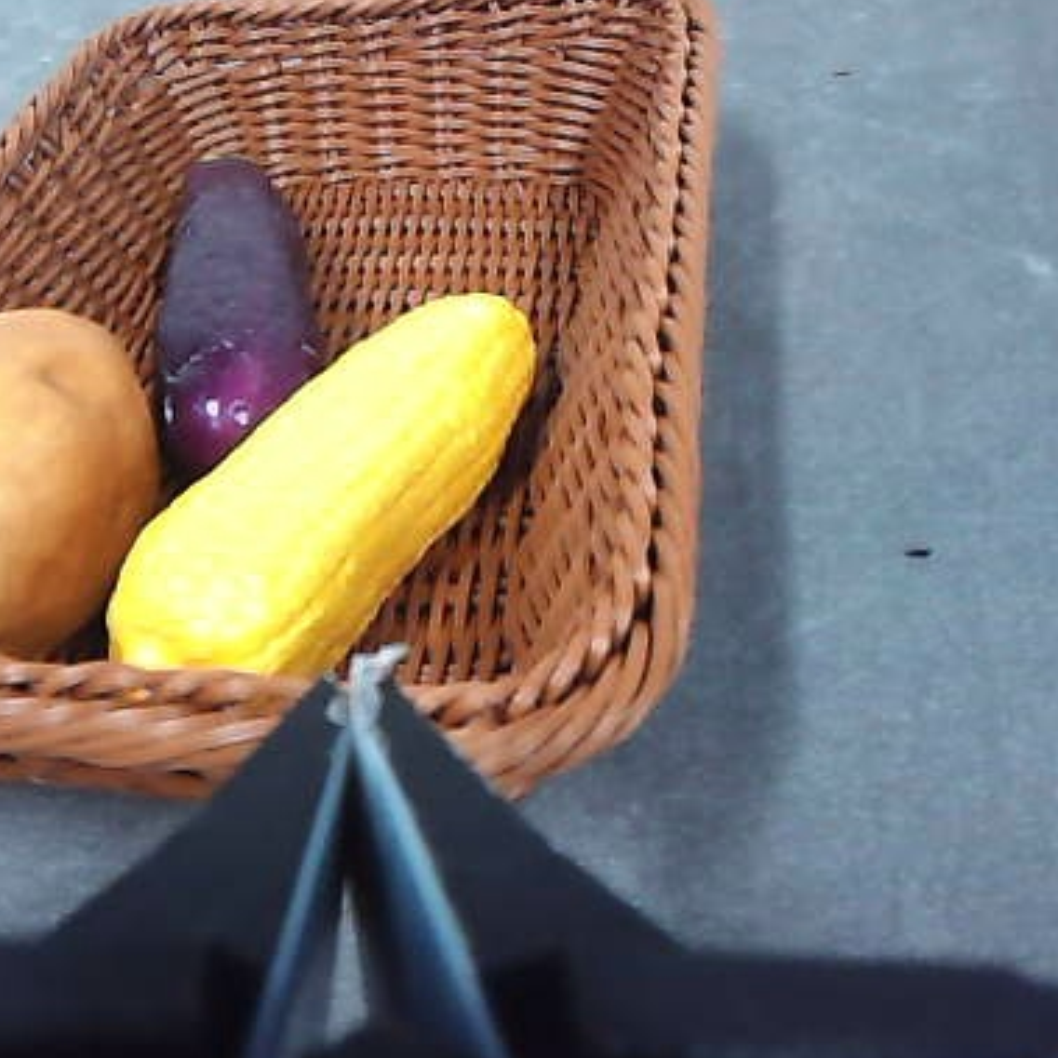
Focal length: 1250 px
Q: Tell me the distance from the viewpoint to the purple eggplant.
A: 11.1 inches
